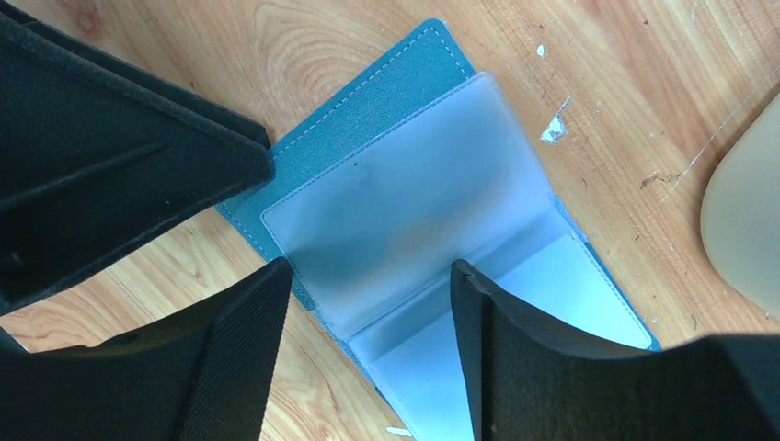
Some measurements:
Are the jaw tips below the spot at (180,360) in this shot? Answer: No.
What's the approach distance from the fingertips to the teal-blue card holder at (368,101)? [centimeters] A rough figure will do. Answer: The teal-blue card holder at (368,101) is 4 centimeters ahead.
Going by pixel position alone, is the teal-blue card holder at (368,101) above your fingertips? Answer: Yes.
